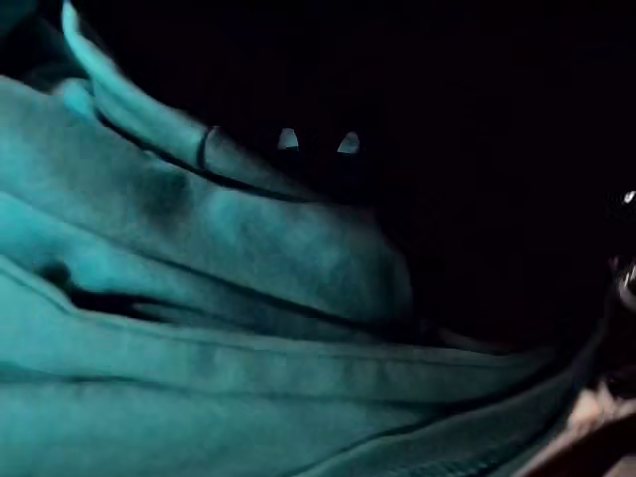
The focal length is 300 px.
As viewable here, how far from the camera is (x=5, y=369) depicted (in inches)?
2.31

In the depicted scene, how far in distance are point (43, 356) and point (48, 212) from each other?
0.110 feet

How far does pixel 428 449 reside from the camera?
0.058 m

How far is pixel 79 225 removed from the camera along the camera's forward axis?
71 millimetres

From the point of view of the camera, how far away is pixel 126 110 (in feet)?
0.267

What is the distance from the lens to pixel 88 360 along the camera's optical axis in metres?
0.061

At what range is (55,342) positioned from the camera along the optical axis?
61 mm

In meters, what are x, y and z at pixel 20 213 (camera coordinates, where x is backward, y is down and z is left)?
(-0.070, -0.008, 0.072)

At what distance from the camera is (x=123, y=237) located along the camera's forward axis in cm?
7.2

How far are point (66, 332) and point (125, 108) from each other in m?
0.058

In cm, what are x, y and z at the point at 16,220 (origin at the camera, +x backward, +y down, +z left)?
(-7.0, -0.6, 7.3)

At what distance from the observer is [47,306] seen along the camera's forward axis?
0.063m

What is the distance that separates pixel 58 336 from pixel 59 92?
6.8cm

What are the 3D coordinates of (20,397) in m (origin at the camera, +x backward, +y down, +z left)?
(-0.056, 0.029, 0.058)

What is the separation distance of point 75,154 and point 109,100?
0.76 inches

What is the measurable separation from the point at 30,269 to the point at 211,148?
5.0 centimetres

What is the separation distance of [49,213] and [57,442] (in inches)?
1.96

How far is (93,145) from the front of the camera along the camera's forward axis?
76 millimetres
